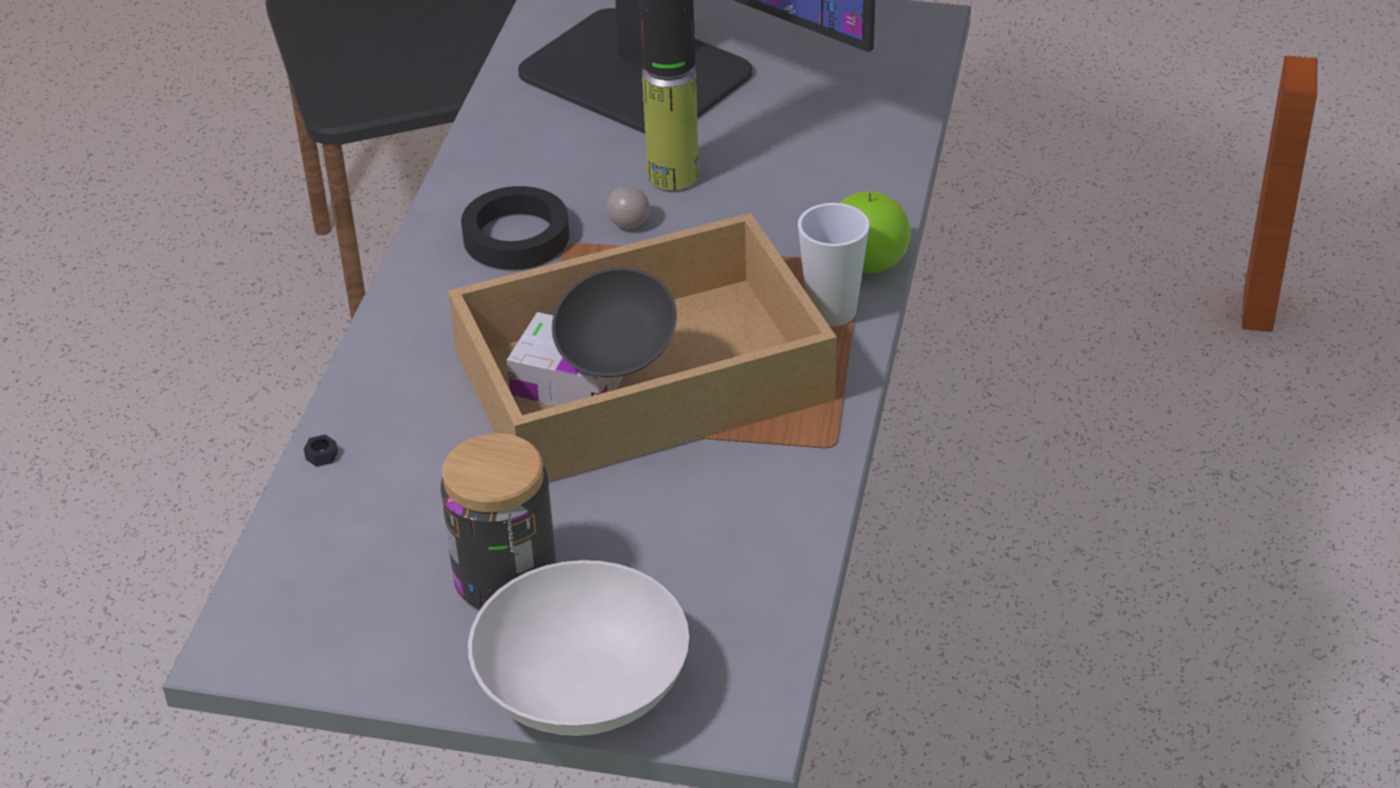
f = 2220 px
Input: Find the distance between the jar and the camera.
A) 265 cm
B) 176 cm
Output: B
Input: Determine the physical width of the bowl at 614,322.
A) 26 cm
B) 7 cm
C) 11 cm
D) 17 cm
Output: C
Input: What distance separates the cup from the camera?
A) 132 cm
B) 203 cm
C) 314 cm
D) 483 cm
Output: B
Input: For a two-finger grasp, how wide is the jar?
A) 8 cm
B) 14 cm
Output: A
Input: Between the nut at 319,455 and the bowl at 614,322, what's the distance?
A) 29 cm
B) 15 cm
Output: A
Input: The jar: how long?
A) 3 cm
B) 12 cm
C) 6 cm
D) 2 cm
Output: B
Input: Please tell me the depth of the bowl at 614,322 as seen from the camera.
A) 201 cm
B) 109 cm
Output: A
